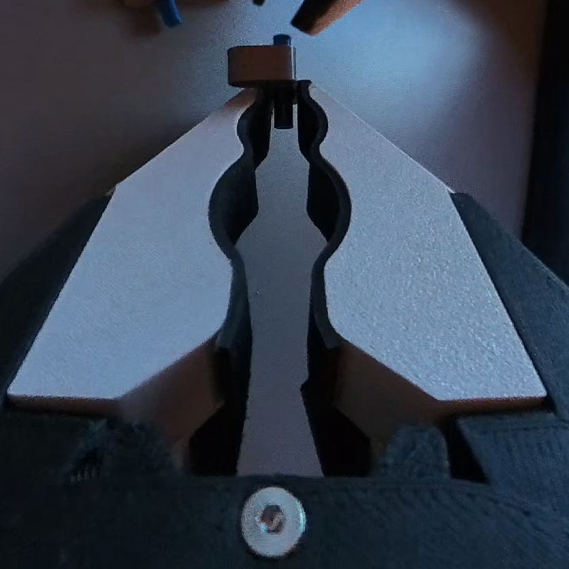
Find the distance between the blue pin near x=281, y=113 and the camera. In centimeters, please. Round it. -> 13 centimeters
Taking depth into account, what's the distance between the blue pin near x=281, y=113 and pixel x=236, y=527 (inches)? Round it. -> 4 inches
